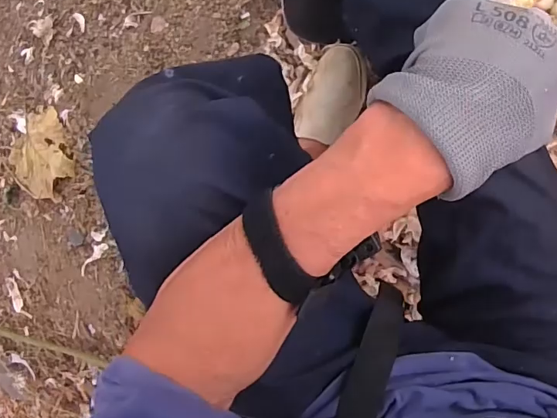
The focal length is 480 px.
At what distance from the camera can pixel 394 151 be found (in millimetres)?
226

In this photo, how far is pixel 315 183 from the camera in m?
0.25

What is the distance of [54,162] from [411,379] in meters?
0.79

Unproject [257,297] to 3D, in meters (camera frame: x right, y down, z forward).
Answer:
(-0.012, 0.047, 0.254)

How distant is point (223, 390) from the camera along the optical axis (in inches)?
10.91

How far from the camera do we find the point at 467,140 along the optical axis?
8.46 inches

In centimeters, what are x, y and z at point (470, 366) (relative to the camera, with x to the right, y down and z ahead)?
(15.7, 13.6, 36.7)

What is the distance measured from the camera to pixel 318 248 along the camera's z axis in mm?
248

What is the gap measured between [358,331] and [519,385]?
5.76 inches

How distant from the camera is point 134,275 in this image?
0.33m

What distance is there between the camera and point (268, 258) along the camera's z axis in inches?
9.96

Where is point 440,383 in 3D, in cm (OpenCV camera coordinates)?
(12.6, 14.4, 35.6)

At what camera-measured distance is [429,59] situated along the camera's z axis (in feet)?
0.77

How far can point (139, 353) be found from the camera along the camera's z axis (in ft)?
0.92
